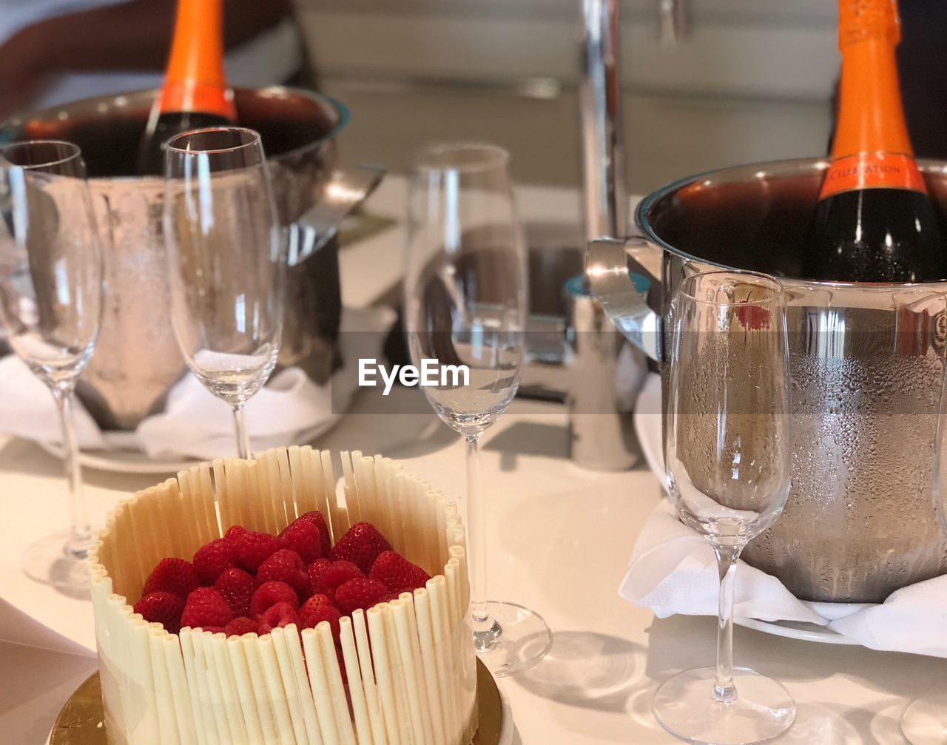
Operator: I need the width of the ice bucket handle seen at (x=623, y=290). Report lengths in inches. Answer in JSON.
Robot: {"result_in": 1.1}
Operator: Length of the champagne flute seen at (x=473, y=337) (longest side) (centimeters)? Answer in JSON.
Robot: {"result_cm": 22.3}
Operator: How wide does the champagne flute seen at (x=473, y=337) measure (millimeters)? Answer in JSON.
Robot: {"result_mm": 47}
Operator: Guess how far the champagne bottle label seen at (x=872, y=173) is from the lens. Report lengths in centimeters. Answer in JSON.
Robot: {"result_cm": 86.6}
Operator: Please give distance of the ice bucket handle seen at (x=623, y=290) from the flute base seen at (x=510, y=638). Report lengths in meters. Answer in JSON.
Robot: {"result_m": 0.163}
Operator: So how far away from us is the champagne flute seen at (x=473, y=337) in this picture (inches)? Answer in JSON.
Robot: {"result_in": 30.1}
